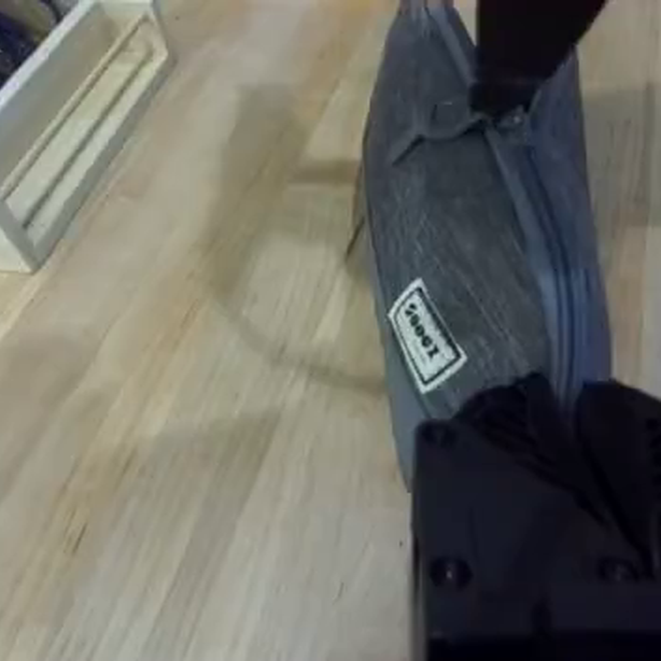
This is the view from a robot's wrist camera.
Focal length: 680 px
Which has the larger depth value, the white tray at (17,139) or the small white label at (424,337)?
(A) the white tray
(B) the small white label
A
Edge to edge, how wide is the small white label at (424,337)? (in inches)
0.7 in.
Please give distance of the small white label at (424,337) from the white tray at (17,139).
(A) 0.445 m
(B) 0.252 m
B
